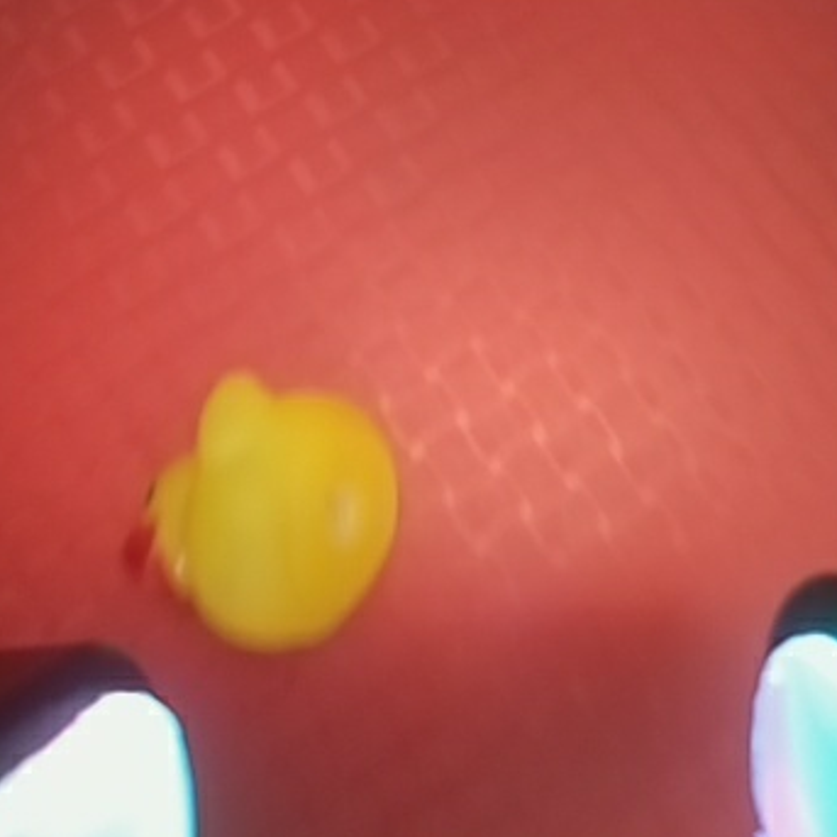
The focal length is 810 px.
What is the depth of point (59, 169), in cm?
12.0
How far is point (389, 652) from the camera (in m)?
0.113
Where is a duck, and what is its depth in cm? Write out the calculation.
Pixel: (281, 518)
Endpoints: (207, 625), (346, 401)
Apparent size = √((346 − 207)² + (625 − 401)²) = 264 px
Physical size ≈ 3.1 cm
Distance from the camera = focal length × physical size / apparent size = 810 × 3.1 / 264 = 9.5 cm
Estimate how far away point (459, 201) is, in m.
0.125
